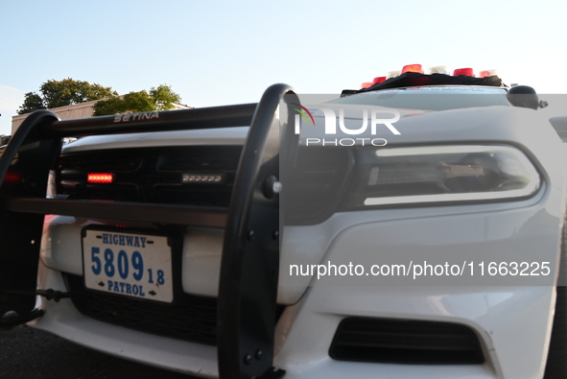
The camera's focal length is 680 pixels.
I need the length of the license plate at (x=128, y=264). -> about 0.26 m
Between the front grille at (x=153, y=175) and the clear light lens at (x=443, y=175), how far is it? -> about 0.87 m
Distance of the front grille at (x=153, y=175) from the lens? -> about 2.07 m
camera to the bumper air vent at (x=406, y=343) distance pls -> about 1.72 m
